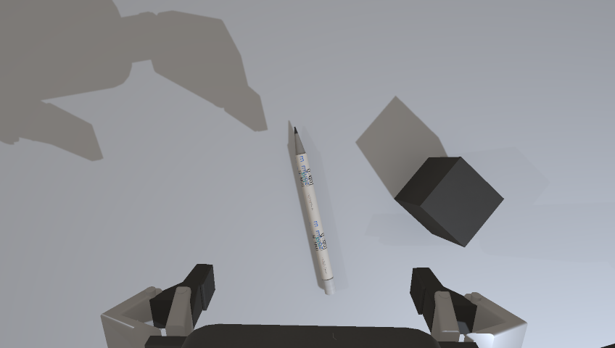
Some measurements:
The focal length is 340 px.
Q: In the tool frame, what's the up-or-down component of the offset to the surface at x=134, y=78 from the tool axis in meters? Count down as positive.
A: -0.101
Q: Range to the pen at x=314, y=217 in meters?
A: 0.266
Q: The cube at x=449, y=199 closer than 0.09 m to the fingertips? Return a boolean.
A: false
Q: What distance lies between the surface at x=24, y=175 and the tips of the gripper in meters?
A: 0.220
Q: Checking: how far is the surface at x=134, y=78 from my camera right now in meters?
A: 0.251
